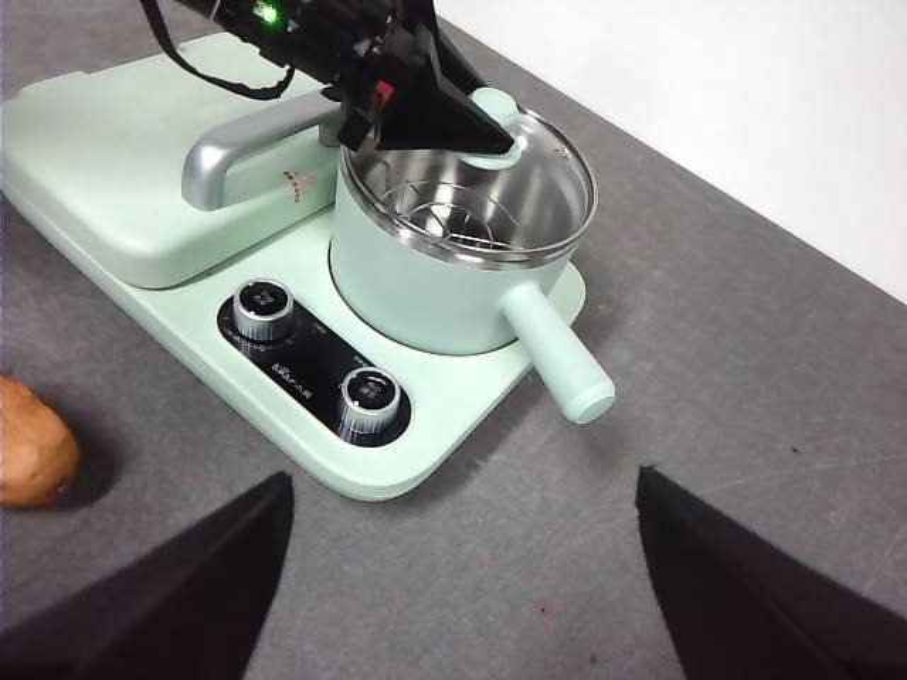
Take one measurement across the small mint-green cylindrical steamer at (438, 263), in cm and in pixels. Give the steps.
Actual span ≈ 15.0 cm
Edge pixels: (333, 273), (573, 251)
Apparent span = √((573 − 333)² + (273 − 251)²) = 241 px
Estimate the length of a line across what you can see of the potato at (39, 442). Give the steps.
Actual span ≈ 5.2 cm
Edge pixels: (39, 401), (39, 505)
Apparent span = 505 − 401 = 104 px
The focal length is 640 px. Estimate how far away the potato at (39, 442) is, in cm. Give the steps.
Distance from the camera = focal length × actual span / apparent span = 640 × 5.2 / 104 = 32.0 cm
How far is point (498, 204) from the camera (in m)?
0.44
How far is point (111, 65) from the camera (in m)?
0.58
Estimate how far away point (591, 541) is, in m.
0.41
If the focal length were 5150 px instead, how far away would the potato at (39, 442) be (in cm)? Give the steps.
Distance from the camera = focal length × actual span / apparent span = 5150 × 5.2 / 104 = 257.5 cm
